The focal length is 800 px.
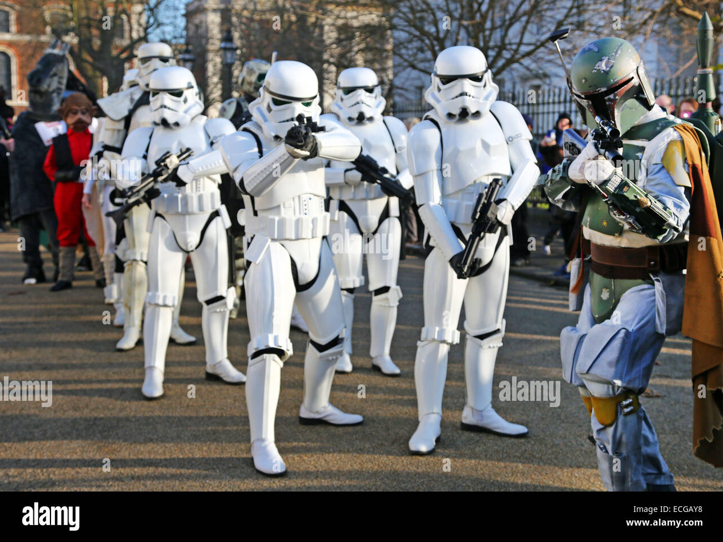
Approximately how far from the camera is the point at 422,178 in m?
4.47

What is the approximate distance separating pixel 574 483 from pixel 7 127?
14489mm

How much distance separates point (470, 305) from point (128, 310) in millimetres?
3539

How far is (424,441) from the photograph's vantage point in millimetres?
4410

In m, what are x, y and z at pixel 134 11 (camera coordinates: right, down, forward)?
(-8.12, -9.29, 28.81)

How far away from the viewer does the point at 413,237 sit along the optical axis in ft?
38.4

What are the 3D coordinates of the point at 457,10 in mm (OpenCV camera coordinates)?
(1765, -4797, 14811)

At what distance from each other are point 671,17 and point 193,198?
10.6 metres

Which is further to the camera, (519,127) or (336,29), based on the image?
(336,29)

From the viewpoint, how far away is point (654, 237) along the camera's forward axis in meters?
2.90

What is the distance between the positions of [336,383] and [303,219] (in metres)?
1.90

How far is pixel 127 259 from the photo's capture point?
687 centimetres

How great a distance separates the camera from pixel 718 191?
323cm

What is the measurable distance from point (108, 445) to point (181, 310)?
13.0ft

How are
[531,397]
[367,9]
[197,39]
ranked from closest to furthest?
[531,397], [367,9], [197,39]

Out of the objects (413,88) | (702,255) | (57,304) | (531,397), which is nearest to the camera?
(702,255)

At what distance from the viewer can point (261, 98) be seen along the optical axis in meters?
4.30

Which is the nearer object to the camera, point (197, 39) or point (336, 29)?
point (336, 29)

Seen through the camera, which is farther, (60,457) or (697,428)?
(60,457)

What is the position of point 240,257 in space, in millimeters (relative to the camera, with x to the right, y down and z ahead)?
(-1202, -133, 8009)

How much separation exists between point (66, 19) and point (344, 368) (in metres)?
26.9

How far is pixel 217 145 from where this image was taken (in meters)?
5.36

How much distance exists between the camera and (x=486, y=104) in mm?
4472
